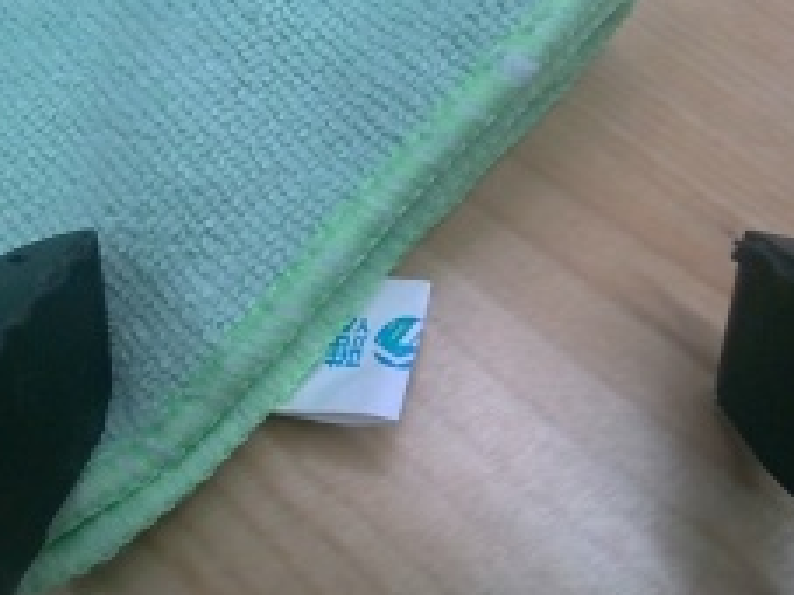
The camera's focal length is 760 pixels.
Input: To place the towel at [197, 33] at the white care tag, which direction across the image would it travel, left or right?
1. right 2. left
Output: 1
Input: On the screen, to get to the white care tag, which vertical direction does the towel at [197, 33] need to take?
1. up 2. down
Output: 2
